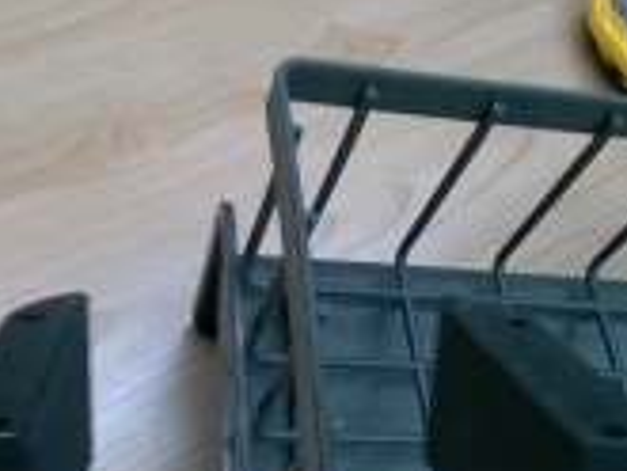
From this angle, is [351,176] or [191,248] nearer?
[191,248]

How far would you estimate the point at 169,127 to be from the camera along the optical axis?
28.6 cm

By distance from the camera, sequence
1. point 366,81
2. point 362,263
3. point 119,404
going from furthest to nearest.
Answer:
point 362,263 → point 119,404 → point 366,81

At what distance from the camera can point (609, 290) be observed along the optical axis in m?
0.284

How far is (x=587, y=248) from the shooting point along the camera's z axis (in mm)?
307

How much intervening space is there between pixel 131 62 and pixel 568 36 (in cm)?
19.0

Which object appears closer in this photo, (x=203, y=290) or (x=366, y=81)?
(x=366, y=81)

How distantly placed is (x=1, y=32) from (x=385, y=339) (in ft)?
0.573

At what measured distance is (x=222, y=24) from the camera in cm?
32.3

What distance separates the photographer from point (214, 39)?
1.042ft

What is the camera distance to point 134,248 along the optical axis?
25.3 centimetres

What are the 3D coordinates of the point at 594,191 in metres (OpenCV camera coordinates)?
(0.101, -0.015, 0.325)

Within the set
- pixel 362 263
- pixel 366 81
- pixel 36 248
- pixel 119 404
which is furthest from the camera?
pixel 362 263

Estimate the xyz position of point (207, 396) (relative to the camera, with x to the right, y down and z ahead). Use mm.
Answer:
(-30, 46, 230)

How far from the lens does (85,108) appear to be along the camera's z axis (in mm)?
280

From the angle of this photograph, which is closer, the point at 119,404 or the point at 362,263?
the point at 119,404

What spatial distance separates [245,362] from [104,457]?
46 mm

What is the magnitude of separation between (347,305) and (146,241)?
0.065 m

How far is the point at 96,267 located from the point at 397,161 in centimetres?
11.8

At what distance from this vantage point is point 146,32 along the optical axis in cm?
31.0

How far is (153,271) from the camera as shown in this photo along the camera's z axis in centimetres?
24.9

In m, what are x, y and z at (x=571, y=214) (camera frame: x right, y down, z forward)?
(0.090, -0.006, 0.315)

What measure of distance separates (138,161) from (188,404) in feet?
0.291
